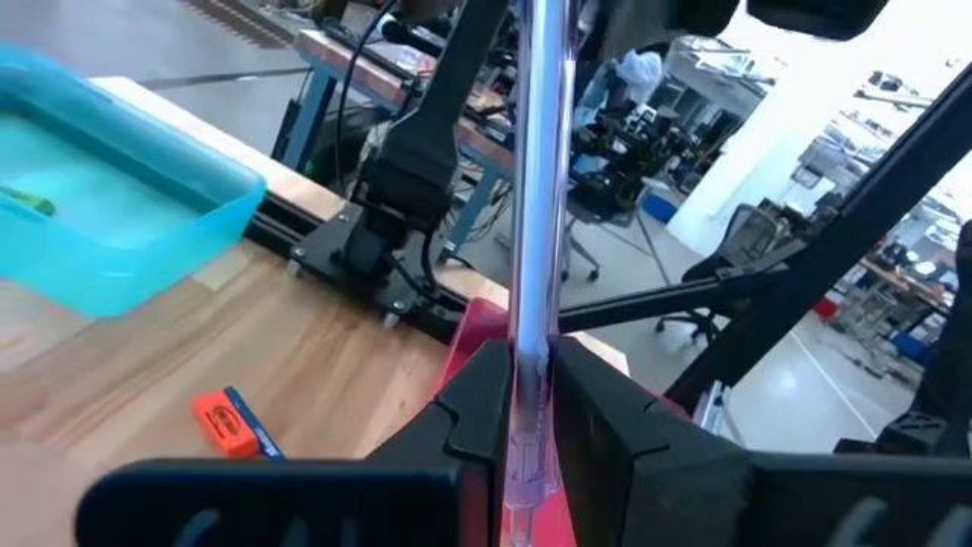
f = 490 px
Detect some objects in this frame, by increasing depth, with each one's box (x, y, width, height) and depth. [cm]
blue pen: [223, 387, 63, 73]; 31.9 cm
orange eraser: [191, 390, 69, 69]; 31.9 cm
green object: [0, 187, 56, 29]; 39.2 cm
blue bin: [0, 44, 266, 274]; 43.4 cm
red plastic bin: [436, 298, 252, 249]; 49.1 cm
black office chair: [655, 204, 126, 138]; 348.2 cm
blue bin: [642, 194, 35, 29]; 476.6 cm

